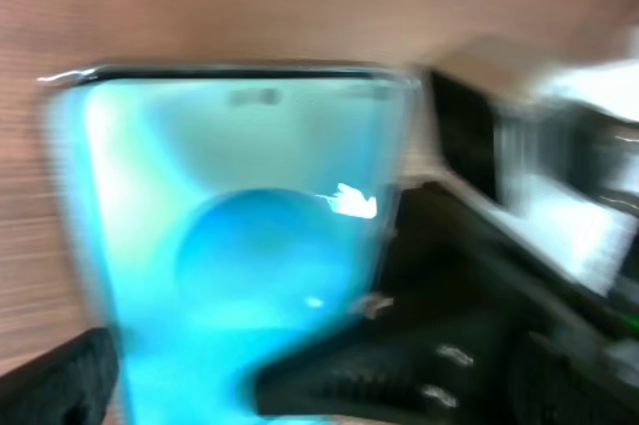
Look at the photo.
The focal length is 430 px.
measured depth of the phone @ x=228, y=161 = 3 in.
the phone @ x=228, y=161 left or right of hand = Left.
